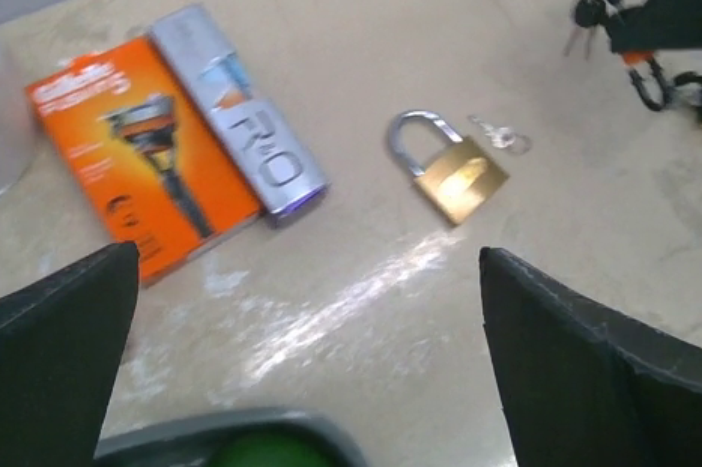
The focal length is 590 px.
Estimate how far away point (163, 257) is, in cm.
40.2
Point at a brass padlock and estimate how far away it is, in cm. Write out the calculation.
Location: (460, 177)
Opposite edges: (400, 115), (482, 201)
Span in the image = sqrt((482 - 400)**2 + (201 - 115)**2) = 119 px
Physical span ~ 10.0 cm
Distance = focal length * physical span / span in the image = 590 * 10.0 / 119 = 49.6 cm
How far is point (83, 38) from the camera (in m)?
0.489
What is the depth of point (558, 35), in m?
0.580
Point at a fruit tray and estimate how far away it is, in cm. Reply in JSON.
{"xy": [173, 451], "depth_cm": 35.3}
